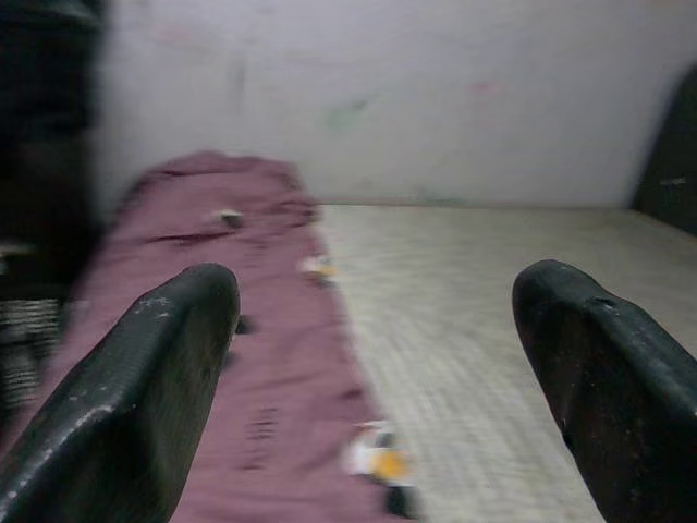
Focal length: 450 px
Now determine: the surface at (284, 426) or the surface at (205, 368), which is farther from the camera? surface at (284, 426)
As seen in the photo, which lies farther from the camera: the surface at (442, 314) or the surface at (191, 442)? surface at (442, 314)
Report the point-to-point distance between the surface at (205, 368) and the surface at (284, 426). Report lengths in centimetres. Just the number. 50.7
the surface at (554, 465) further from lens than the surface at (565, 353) yes
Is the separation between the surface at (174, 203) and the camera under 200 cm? yes
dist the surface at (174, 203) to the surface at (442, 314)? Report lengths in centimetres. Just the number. 65.6
